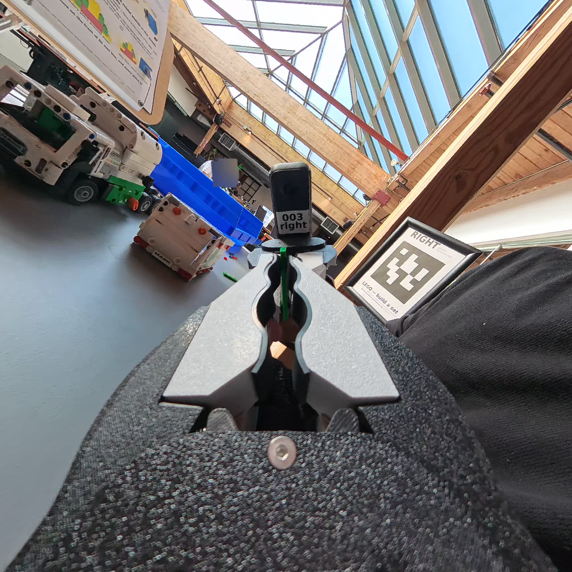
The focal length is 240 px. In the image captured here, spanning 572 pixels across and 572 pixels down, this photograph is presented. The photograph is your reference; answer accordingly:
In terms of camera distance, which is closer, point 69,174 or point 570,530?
point 570,530

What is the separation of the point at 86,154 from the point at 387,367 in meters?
0.271

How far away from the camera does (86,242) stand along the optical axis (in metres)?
0.201

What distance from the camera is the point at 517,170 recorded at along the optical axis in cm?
306.9

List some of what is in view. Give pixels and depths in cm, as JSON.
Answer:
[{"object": "grey worktop", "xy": [77, 309], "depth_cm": 13.7}]

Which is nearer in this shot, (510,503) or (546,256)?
(510,503)

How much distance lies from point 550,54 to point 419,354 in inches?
47.38

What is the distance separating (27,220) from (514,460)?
0.395 metres

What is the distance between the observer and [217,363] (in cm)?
7.3

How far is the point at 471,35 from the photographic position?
127.46 inches

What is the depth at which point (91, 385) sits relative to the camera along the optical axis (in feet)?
0.356

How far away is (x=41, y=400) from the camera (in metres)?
0.091

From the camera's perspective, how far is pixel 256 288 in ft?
0.345

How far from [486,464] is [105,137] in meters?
0.313

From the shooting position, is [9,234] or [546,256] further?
[546,256]

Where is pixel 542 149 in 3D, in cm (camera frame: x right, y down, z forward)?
(281.0, -149.6, 263.4)

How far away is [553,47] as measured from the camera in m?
0.786

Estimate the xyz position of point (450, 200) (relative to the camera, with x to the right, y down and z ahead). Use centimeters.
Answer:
(59.1, -30.7, 86.4)
